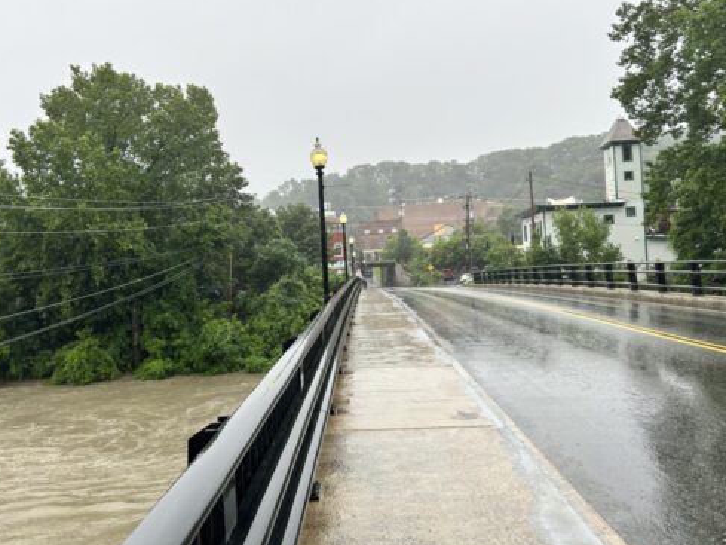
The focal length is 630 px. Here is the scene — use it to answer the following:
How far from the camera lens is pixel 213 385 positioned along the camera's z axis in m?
42.1

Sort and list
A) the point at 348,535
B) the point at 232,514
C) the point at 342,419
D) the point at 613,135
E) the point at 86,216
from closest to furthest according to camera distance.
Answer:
the point at 232,514
the point at 348,535
the point at 342,419
the point at 86,216
the point at 613,135

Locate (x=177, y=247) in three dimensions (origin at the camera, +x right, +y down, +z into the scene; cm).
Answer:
(-1412, -192, 4767)

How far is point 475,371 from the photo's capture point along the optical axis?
32.4 feet

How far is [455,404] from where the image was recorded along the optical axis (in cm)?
759

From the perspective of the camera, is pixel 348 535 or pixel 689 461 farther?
pixel 689 461

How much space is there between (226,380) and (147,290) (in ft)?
29.0

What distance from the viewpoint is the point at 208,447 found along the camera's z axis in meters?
2.17

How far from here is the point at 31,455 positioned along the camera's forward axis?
28.9m

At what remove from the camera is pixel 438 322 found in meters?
18.3

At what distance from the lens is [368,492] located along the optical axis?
15.6 ft

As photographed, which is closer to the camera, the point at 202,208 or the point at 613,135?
the point at 202,208

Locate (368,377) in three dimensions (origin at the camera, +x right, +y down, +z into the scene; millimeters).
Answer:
(86, 1592, 9647)

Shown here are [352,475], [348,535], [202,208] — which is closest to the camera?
[348,535]

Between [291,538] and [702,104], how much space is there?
31.4 meters

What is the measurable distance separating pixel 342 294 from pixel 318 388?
8051 millimetres

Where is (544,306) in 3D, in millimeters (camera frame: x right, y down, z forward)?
(6176, 1157, 21925)

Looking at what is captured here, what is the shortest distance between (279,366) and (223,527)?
2046 millimetres

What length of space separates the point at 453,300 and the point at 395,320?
10118 mm

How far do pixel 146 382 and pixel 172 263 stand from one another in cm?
937

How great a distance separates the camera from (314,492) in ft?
15.1

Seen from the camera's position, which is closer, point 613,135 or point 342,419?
point 342,419

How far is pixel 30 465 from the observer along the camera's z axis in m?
27.5
